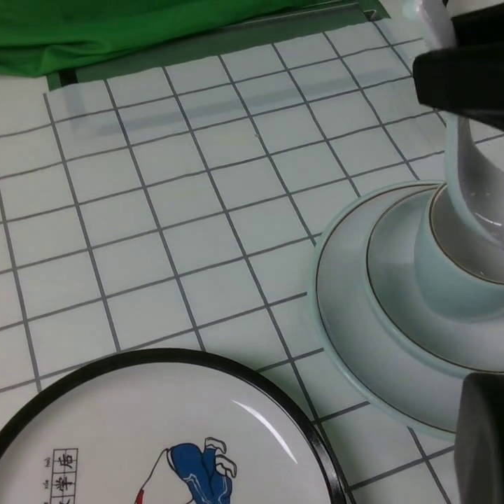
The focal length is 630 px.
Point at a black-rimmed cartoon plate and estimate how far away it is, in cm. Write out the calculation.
Location: (162, 428)
Edge pixels: (4, 426), (312, 426)
Apparent size = 312 − 4 = 308 px
Actual size ≈ 15.9 cm
Depth = focal length × actual size ÷ apparent size = 630 × 15.9 ÷ 308 = 32.5 cm
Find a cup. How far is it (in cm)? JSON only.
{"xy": [477, 278], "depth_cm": 31.4}
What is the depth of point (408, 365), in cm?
36.9
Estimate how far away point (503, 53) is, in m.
0.235
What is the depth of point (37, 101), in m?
0.486
